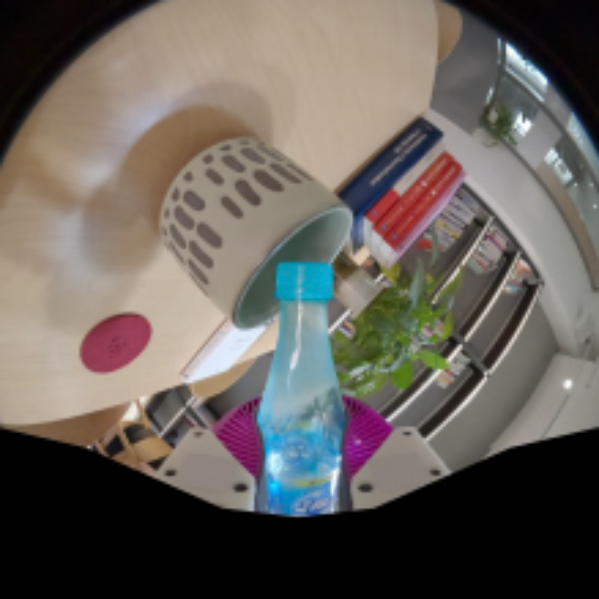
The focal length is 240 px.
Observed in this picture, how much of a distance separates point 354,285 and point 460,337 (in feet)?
4.828

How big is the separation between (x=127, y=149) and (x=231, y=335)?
31.5cm

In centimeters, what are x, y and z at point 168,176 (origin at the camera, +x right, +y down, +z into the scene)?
(-8.0, -7.5, 11.4)

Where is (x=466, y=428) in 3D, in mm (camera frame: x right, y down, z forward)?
(1636, 1258, 1626)

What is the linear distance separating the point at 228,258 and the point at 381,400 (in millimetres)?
2111

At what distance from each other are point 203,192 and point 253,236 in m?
0.037

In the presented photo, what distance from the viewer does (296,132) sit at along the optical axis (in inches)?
6.37

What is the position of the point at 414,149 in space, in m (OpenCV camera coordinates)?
(0.173, -0.227, 0.275)

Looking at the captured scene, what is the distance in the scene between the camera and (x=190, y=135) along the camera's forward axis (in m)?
0.102

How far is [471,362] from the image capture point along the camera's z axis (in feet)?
5.353

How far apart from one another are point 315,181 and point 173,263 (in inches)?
5.30

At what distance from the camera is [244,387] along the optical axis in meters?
2.196

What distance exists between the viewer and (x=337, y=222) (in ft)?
0.462

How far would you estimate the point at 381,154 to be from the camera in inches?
11.50

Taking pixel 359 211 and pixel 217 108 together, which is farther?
pixel 359 211

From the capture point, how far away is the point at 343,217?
13.2 cm

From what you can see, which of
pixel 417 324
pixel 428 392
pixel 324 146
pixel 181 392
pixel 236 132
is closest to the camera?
pixel 236 132

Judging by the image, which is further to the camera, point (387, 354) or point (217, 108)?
point (387, 354)

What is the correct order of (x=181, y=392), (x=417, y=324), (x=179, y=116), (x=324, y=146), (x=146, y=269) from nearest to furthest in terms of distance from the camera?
(x=179, y=116)
(x=146, y=269)
(x=324, y=146)
(x=417, y=324)
(x=181, y=392)

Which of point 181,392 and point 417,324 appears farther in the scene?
point 181,392

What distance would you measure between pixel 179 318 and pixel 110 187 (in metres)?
0.182

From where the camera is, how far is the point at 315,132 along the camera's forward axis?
0.177 meters

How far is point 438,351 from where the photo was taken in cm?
177.3
